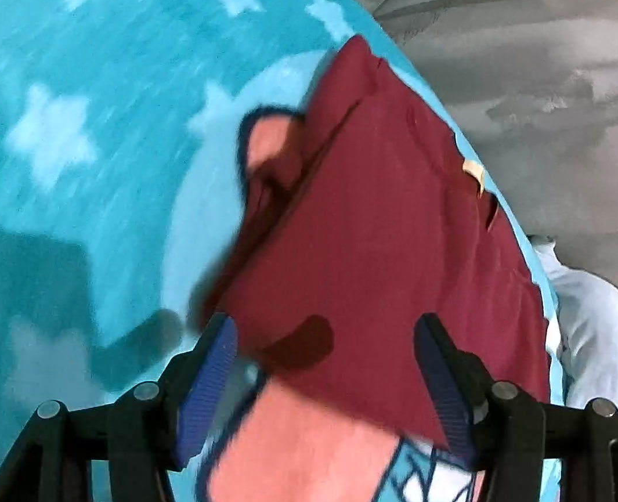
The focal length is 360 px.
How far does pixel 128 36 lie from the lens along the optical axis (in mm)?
161

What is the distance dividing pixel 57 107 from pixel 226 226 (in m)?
0.11

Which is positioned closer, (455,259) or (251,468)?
(251,468)

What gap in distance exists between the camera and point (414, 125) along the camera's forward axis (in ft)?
0.88

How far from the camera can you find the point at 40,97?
129 millimetres

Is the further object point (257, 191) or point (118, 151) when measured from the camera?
point (257, 191)

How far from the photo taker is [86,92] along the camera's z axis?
0.476 feet

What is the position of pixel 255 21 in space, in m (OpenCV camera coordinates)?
(-0.042, -0.166, 0.220)

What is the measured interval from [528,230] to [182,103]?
1.726 ft

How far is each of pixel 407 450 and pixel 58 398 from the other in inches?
9.22

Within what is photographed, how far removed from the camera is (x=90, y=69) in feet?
0.48

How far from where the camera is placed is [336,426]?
0.20m

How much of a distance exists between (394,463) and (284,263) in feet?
0.58

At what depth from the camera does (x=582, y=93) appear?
287 mm

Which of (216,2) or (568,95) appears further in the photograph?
(568,95)

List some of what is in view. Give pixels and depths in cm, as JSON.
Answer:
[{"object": "small maroon garment", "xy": [385, 229], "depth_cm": 21.8}, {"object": "turquoise star blanket", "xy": [38, 67], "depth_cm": 12.7}]

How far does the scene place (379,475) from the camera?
216 mm

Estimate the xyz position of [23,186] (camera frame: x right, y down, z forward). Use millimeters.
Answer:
(-132, -26, 123)
